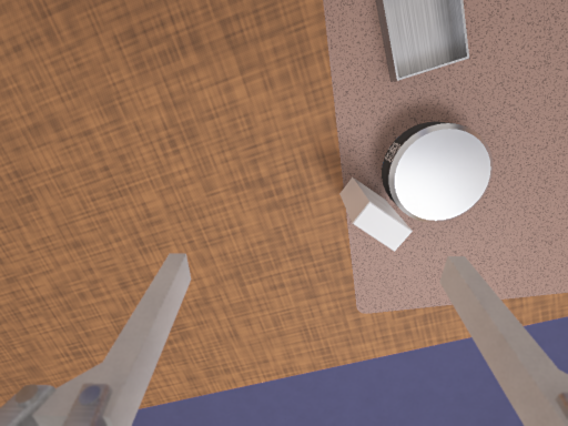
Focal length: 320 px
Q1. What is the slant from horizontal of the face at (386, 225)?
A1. 0 deg.

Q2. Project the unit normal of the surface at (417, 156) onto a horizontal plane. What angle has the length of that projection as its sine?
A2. 0 deg.

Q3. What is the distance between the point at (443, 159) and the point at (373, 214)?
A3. 3.4 inches.

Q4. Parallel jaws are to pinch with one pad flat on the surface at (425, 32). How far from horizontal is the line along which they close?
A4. 90 deg.

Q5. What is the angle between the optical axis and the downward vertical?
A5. 19 deg.

